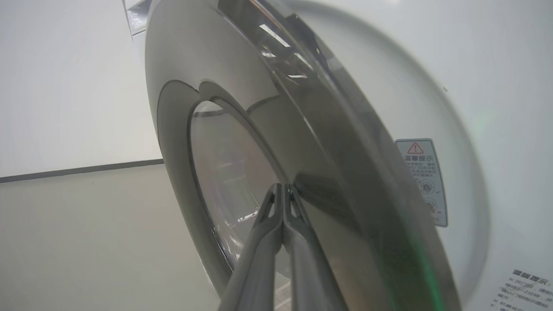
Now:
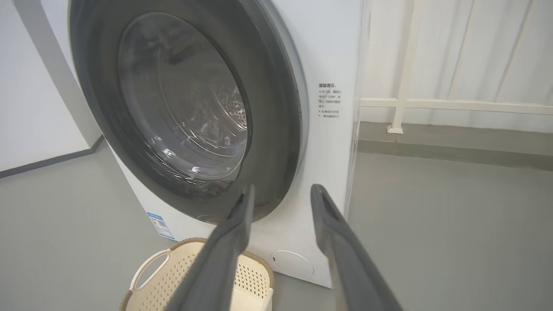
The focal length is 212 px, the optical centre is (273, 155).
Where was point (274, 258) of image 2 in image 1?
out of view
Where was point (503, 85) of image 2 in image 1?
out of view
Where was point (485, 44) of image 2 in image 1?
out of view
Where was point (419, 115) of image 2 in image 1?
out of view
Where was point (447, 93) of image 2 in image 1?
out of view
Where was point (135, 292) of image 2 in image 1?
out of view
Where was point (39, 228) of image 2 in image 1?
[111, 237]
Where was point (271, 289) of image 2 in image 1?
out of view
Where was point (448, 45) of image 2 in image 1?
out of view
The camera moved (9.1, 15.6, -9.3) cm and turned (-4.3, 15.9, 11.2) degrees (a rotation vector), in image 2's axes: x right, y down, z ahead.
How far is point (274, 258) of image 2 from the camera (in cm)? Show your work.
Same point in image 1: out of view, so can't triangulate
Depth ≈ 49.0 cm
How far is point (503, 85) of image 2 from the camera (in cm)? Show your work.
Same point in image 1: out of view, so can't triangulate
Depth ≈ 77.3 cm
